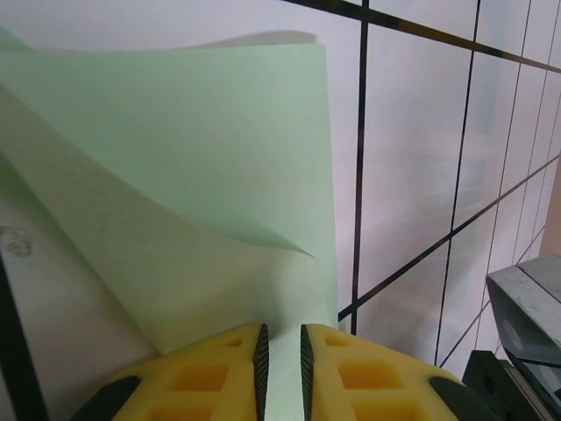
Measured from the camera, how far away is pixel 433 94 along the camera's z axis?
0.148 m

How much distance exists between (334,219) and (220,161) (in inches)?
1.93

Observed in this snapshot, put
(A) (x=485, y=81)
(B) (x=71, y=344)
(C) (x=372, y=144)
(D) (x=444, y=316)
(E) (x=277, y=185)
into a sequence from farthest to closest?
(D) (x=444, y=316) → (A) (x=485, y=81) → (C) (x=372, y=144) → (E) (x=277, y=185) → (B) (x=71, y=344)

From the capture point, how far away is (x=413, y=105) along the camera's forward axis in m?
0.137

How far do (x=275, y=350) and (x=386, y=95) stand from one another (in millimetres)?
92

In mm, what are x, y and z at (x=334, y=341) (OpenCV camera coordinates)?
(13, 30, 80)

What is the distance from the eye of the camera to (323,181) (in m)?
0.105

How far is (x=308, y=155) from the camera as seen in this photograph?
97mm

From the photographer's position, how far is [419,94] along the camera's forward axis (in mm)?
139

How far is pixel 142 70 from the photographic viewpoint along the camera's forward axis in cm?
6.1

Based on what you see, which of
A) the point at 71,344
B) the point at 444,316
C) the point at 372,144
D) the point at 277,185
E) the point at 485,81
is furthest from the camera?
the point at 444,316

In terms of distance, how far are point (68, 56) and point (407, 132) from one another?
0.119m

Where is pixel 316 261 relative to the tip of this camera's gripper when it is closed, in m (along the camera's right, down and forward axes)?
(0.010, -0.019, 0.015)

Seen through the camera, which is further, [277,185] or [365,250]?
[365,250]

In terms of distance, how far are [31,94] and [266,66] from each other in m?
0.048

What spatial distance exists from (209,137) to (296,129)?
0.091 ft

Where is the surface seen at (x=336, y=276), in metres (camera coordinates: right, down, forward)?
(0.020, 0.022, 0.120)

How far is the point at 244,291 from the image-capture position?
89 mm

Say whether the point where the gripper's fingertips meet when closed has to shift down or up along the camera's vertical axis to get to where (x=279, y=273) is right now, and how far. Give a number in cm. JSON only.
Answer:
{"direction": "up", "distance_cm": 1.7}

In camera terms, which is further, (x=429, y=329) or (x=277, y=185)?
(x=429, y=329)

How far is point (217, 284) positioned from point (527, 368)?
4.41 inches

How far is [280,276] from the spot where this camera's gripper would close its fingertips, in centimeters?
1.7

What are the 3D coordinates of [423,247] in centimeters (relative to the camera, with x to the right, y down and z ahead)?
(7.3, 1.8, 17.4)

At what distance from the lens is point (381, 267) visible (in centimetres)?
14.4

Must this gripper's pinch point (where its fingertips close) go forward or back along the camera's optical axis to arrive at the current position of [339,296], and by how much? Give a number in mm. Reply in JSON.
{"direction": "forward", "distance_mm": 30}

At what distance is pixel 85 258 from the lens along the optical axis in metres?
0.060

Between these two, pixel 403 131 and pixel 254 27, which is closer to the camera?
pixel 254 27
